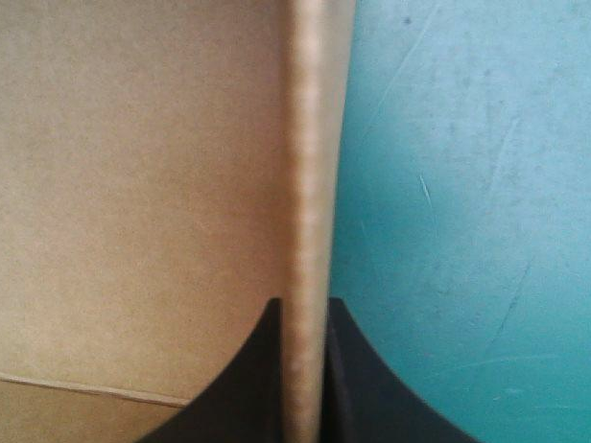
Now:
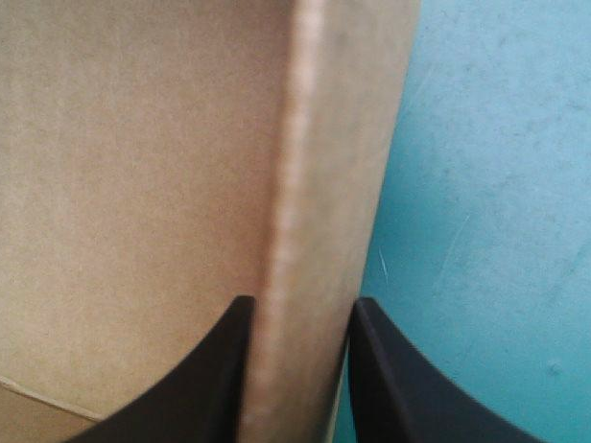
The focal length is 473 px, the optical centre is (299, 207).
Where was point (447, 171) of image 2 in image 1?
[489, 72]
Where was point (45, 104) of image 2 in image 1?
[29, 51]
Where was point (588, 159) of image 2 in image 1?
out of view
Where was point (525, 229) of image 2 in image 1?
[579, 128]
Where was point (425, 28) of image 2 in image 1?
out of view
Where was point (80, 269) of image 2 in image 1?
[91, 235]
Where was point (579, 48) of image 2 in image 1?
out of view
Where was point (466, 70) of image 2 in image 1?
out of view
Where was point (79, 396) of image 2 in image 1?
[106, 375]
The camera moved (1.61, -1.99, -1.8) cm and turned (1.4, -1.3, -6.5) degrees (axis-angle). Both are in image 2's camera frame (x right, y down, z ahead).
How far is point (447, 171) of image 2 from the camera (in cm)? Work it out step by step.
Match in image 1: (489, 72)
Lens distortion: small
Without the rotation = (489, 72) rotated by (-1.4, 1.3, 6.5) degrees = (514, 106)
Shift in x = 514 - 447 = 67 px
Pixels from centre = 514 - 299 = 215 px
Depth = (focal length * move right - pixels from centre * move ahead) / shift = (473 * 1.61 - 215 * (-1.8)) / 67 = (761.53 - (-387)) / 67 = 1148.53 / 67 = 17.1 cm
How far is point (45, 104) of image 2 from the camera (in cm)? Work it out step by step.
Match in image 1: (29, 51)
Lens distortion: small
Without the rotation = (29, 51) rotated by (-1.4, 1.3, 6.5) degrees = (63, 37)
Shift in y = 37 - 104 = -67 px
Pixels from centre = 37 - 207 = -170 px
Depth = (focal length * move down - pixels from centre * move ahead) / shift = (473 * (-1.99) - (-170) * (-1.8)) / (-67) = (-941.27 - 306) / (-67) = -1247.27 / (-67) = 18.6 cm
